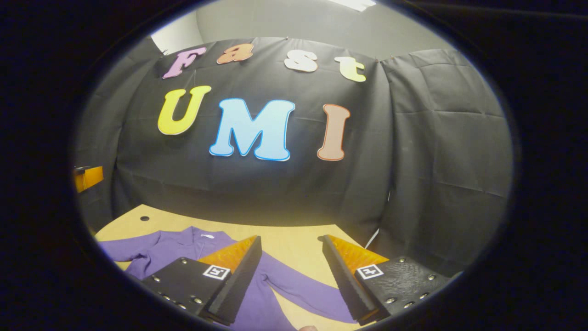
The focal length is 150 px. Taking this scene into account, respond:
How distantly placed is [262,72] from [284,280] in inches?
37.91

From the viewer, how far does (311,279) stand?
0.312 m

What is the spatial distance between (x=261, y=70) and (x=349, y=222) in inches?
40.66

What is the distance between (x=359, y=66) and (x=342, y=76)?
0.771ft

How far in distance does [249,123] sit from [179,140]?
0.362 m

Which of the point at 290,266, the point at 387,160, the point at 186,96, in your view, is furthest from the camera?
the point at 387,160

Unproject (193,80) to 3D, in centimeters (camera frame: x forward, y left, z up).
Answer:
(50.7, 55.0, 54.6)

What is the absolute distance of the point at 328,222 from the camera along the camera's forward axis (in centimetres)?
72.5

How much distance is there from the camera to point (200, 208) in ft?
1.879

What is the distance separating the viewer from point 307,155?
2.151 feet

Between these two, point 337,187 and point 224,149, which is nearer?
point 224,149

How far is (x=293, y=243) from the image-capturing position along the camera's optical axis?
0.514m

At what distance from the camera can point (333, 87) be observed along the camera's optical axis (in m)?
0.670

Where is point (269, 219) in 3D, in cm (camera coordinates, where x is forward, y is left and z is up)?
(65.4, 12.1, -27.2)

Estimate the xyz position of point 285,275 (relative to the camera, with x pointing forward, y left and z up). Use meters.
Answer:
(0.313, 0.027, -0.339)

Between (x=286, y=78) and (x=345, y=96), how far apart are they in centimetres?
33.5

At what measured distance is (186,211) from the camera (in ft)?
1.818

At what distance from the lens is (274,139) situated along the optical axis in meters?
0.604

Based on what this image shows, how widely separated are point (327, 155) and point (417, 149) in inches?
18.92

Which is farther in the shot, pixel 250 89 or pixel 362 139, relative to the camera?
pixel 362 139

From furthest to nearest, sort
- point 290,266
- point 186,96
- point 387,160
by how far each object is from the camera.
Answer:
point 387,160 → point 186,96 → point 290,266

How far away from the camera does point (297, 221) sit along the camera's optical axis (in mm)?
686
